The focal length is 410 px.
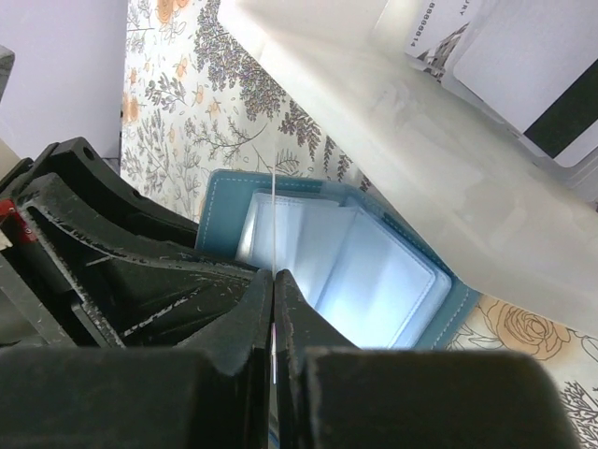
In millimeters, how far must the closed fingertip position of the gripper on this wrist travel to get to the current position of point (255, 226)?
45

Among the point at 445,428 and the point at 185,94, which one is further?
the point at 185,94

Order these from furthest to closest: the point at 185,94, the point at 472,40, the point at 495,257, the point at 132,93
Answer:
the point at 132,93 > the point at 185,94 > the point at 472,40 > the point at 495,257

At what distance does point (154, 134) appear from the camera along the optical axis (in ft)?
1.41

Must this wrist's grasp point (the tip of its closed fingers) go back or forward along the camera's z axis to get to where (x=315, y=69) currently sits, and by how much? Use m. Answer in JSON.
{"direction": "back", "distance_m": 0.022}

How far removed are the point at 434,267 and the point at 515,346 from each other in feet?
0.17

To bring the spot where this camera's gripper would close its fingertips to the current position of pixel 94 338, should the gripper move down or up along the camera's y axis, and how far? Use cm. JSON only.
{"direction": "down", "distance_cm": 3.1}

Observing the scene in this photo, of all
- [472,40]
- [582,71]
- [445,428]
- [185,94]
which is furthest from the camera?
[185,94]

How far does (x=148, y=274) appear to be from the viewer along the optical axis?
180 millimetres

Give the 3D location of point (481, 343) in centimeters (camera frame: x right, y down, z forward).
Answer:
(7.5, 4.9, 17.0)

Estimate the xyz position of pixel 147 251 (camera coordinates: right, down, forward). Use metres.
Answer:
(-0.067, 0.012, 0.175)

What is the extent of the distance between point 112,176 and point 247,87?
0.423 feet

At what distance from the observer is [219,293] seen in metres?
0.19

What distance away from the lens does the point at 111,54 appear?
56.7 centimetres

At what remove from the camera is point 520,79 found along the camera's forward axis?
5.42 inches

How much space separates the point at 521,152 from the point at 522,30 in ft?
0.14

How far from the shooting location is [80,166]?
0.606ft

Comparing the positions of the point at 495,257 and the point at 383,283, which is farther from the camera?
the point at 383,283

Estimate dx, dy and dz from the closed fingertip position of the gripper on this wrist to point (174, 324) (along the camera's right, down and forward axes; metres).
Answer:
(-0.051, 0.028, 0.042)

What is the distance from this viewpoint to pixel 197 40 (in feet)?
1.12

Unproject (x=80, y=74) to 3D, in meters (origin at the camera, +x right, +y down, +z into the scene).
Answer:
(-0.309, -0.212, 0.554)

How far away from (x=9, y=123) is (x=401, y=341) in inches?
23.49

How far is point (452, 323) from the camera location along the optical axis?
15.4cm

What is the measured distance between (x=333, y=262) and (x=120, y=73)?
1.829 feet

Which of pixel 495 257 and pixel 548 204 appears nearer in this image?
pixel 495 257

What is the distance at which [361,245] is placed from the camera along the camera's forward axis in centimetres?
15.8

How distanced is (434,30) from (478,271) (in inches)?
5.04
